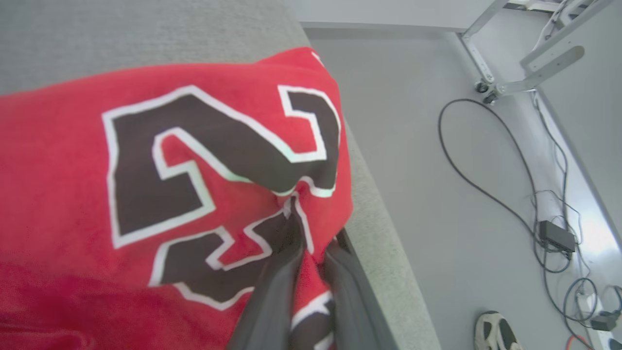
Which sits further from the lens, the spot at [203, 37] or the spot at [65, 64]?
the spot at [203, 37]
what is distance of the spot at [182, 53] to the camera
177 mm
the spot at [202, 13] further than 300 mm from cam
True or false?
false
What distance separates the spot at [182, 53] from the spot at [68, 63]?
71 mm
